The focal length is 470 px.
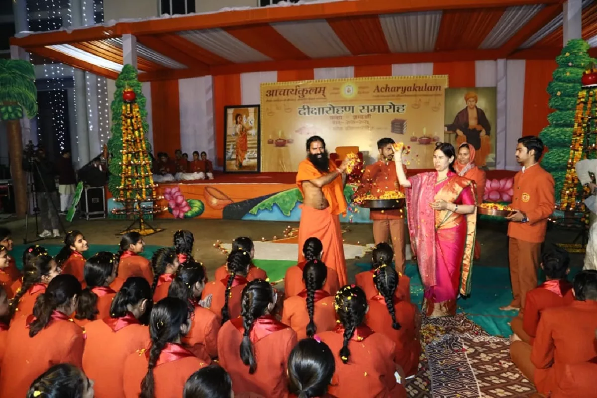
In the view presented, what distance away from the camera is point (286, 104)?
1261 centimetres

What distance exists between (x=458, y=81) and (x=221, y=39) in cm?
578

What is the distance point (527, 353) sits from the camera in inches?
121

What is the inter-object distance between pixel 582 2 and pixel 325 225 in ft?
20.5

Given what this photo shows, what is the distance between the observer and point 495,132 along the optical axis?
11344mm

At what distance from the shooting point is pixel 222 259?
256 inches

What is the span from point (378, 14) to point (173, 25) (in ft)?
11.7

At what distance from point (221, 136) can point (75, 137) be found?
5.39 m

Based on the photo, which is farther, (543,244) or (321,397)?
(543,244)

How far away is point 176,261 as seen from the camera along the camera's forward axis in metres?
3.61

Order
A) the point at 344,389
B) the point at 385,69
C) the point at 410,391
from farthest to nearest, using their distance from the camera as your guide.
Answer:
the point at 385,69 > the point at 410,391 > the point at 344,389

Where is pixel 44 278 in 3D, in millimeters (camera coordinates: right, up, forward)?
(-1755, -552, 3252)

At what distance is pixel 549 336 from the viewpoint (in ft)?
8.11

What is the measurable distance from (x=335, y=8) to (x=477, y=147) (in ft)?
18.5

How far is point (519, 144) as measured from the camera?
4.23 m

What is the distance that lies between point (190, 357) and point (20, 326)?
3.29 ft

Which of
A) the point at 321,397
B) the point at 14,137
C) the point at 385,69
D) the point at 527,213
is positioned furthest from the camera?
the point at 385,69

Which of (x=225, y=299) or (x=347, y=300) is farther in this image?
(x=225, y=299)

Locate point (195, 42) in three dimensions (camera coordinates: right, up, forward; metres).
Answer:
(-2.21, 3.34, 10.05)

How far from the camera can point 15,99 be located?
991cm

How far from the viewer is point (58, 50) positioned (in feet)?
33.3

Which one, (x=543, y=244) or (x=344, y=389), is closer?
(x=344, y=389)

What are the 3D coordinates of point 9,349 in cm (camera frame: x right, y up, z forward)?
(-143, -74, 232)
